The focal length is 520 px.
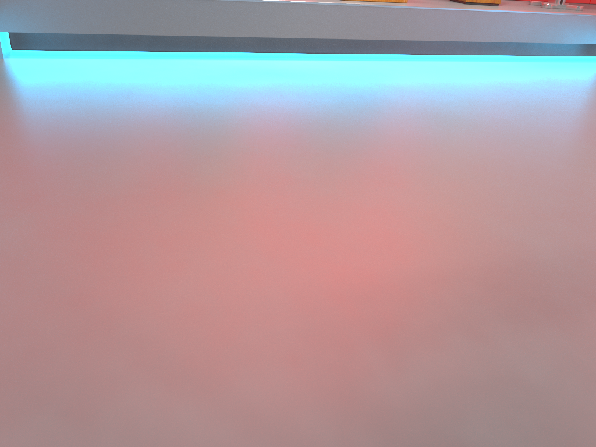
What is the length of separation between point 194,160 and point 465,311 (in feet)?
2.35

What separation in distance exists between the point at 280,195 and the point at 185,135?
1.40 feet

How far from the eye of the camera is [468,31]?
8.42 ft

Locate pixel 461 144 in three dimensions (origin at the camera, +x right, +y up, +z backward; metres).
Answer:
(0.45, 0.22, -1.43)

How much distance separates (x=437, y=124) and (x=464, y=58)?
1365mm

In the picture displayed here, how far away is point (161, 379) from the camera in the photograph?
591mm

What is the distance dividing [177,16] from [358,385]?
194 centimetres

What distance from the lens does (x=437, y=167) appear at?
1.26 metres

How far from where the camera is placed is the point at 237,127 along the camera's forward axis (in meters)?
1.44

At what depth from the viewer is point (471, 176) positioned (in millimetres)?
1219

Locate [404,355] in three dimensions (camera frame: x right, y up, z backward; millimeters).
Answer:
(135, -167, -654)

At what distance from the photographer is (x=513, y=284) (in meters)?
0.82

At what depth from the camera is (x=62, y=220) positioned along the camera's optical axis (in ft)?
2.97

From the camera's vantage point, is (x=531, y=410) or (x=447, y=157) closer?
(x=531, y=410)

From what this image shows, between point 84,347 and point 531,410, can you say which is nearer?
point 531,410

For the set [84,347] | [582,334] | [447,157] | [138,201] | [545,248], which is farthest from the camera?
[447,157]

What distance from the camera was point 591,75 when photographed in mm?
2537

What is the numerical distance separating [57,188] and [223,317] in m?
0.53

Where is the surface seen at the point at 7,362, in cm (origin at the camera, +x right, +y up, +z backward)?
(-34, -16, -60)

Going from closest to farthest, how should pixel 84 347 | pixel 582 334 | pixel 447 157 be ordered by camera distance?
pixel 84 347 < pixel 582 334 < pixel 447 157

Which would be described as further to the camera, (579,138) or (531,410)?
(579,138)

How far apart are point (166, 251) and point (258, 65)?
1564 mm

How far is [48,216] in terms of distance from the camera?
913 millimetres
